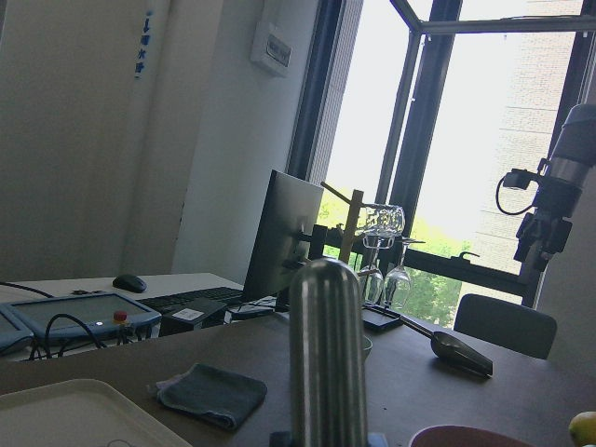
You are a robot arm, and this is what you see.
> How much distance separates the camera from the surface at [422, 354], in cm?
99.9 centimeters.
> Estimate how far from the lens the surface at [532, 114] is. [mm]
2550 millimeters.
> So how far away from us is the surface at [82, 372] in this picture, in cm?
58.7 centimeters.
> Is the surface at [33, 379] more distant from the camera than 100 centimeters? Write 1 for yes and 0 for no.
0
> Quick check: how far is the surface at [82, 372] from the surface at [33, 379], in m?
0.061 meters.
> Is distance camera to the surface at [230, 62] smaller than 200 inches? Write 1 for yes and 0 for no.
1
